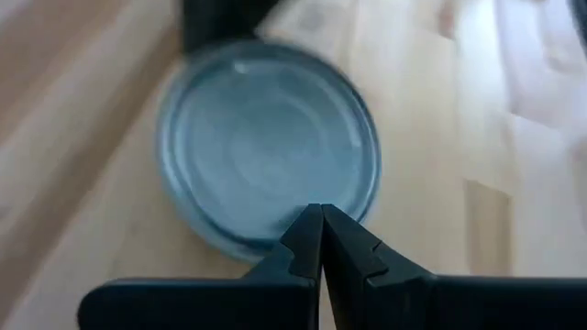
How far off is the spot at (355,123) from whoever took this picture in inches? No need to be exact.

5

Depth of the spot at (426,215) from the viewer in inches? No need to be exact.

5

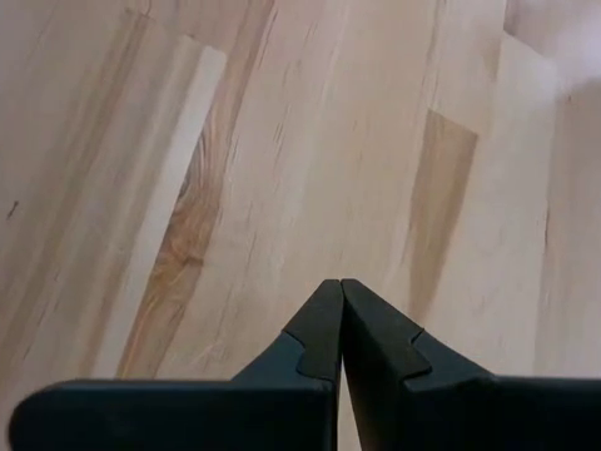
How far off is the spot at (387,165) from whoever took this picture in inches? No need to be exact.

7

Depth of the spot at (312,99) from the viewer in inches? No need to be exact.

7

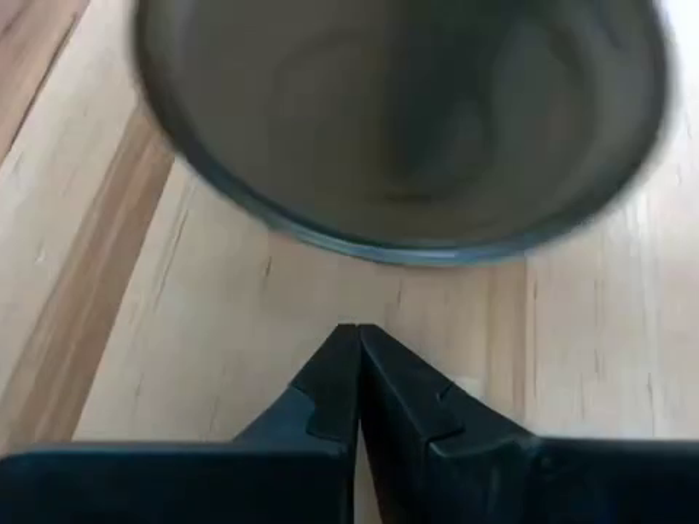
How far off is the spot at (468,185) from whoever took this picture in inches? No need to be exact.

5

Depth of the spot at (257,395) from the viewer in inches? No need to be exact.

4

